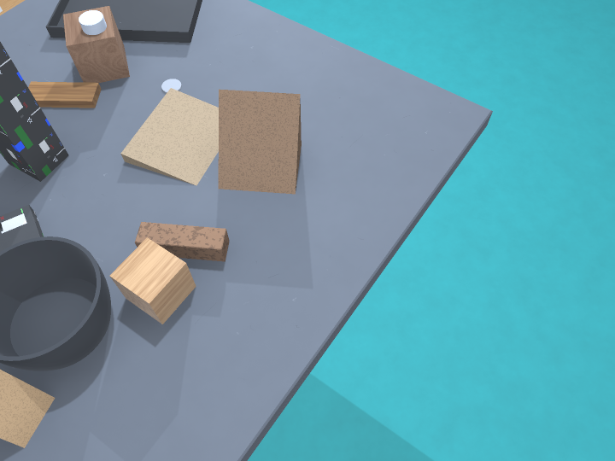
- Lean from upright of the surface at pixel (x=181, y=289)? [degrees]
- 0°
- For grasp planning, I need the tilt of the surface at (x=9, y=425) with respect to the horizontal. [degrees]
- 66°
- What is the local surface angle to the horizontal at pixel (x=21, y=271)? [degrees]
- 80°
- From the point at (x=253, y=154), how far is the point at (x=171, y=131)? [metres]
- 0.118 m
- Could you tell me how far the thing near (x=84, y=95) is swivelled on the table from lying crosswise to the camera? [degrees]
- 2°
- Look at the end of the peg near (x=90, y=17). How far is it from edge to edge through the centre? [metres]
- 0.029 m
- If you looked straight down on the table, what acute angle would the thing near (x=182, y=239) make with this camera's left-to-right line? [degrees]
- 6°
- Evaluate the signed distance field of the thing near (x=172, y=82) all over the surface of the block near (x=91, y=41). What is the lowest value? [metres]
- 0.048 m
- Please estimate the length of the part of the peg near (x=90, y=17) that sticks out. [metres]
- 0.014 m
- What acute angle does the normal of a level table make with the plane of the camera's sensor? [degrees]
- 58°
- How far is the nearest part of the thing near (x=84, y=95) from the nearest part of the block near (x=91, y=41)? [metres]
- 0.006 m
